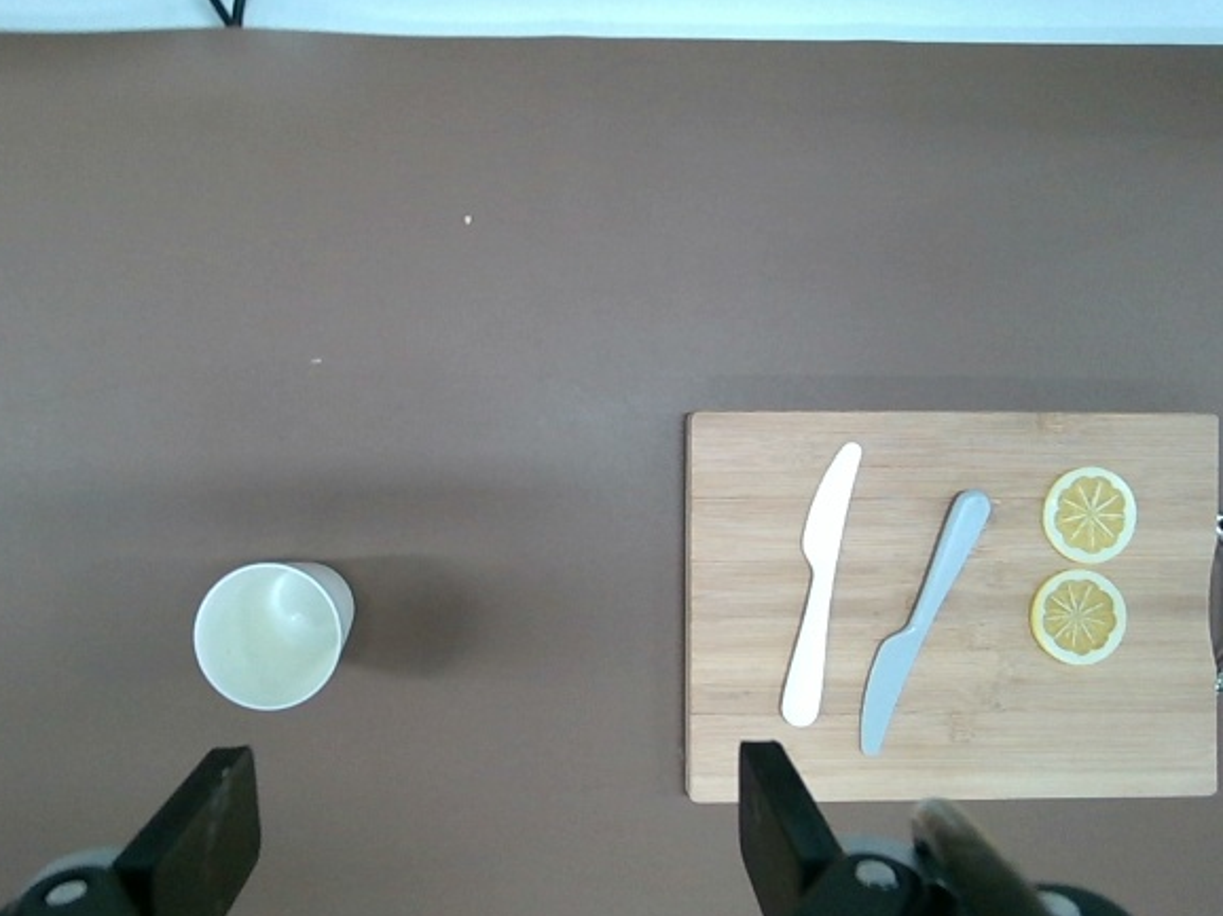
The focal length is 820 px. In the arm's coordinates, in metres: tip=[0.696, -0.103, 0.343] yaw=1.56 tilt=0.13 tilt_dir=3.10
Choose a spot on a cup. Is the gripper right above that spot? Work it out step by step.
Cup: pixel (271, 629)
Going straight down, the gripper lands at: (526, 562)
Error right in the image ≈ -0.156 m
Error up in the image ≈ -0.038 m
Image right, in the arm's axes = (cos(yaw), sin(yaw)) = (cos(1.56), sin(1.56)) = (0.011, 1.000)
Image up, in the arm's axes = (-sin(yaw), cos(yaw)) = (-1.000, 0.011)
Move = error right × image right + error up × image up = -0.156 × (0.011, 1.000) + (-0.038) × (-1.000, 0.011) = (0.036, -0.156) m
Goal = tip + move = (0.696, -0.103) + (0.036, -0.156) = (0.732, -0.259) m
Length of the move = √(0.036² + (-0.156)²) = 0.160 m
Lined up (within 0.02 m)? 0.160 ≥ 0.02, so no
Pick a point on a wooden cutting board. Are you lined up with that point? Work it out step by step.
Wooden cutting board: pixel (995, 720)
Going straight down, the gripper lands at: (526, 562)
Error right in the image ≈ 0.286 m
Error up in the image ≈ -0.099 m
Image right, in the arm's axes = (cos(yaw), sin(yaw)) = (cos(1.56), sin(1.56)) = (0.011, 1.000)
Image up, in the arm's axes = (-sin(yaw), cos(yaw)) = (-1.000, 0.011)
Move = error right × image right + error up × image up = 0.286 × (0.011, 1.000) + (-0.099) × (-1.000, 0.011) = (0.102, 0.285) m
Goal = tip + move = (0.696, -0.103) + (0.102, 0.285) = (0.798, 0.182) m
Length of the move = √(0.102² + 0.285²) = 0.303 m
Lined up (within 0.02 m)? 0.303 ≥ 0.02, so no
